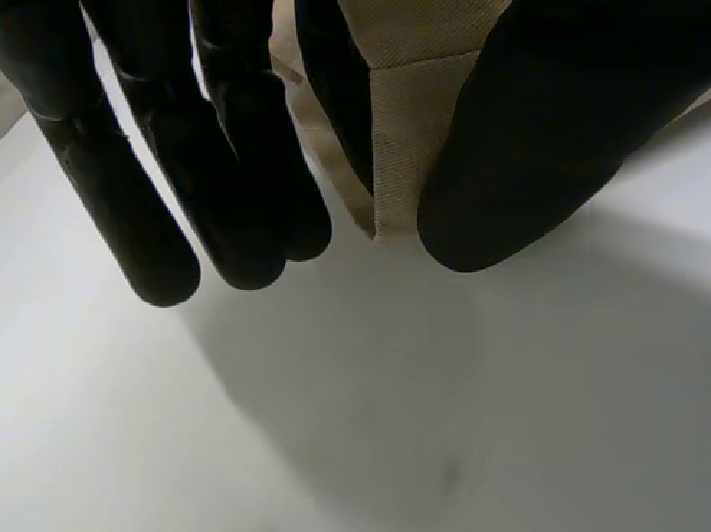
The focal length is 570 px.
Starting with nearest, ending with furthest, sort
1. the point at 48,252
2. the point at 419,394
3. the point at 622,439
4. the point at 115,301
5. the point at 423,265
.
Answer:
the point at 622,439 → the point at 419,394 → the point at 423,265 → the point at 115,301 → the point at 48,252

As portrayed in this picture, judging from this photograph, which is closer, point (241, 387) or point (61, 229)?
point (241, 387)

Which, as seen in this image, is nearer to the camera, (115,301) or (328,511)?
(328,511)

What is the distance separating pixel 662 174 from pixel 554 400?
0.055 meters

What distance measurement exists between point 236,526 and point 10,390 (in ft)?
0.444

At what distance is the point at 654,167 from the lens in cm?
12.4

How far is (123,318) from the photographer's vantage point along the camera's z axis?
0.623ft

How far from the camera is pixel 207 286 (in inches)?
6.85

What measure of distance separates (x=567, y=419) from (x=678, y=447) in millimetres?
17

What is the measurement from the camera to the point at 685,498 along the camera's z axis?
8.8cm

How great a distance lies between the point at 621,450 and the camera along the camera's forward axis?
0.310ft

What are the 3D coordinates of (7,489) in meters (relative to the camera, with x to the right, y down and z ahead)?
(-0.108, 0.070, 0.165)

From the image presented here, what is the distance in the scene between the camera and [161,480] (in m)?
0.135

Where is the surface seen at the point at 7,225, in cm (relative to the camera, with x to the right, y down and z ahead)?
(-21.2, -2.5, 33.0)

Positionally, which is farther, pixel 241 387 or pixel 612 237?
pixel 241 387

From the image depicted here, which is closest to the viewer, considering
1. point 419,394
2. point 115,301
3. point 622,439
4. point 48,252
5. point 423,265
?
point 622,439

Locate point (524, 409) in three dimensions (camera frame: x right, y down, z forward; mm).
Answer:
(31, 27, 105)

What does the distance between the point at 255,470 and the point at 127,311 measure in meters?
0.093

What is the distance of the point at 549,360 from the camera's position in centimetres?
10.9

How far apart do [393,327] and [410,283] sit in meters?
0.012

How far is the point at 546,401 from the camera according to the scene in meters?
0.104

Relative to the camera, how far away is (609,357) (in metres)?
0.104
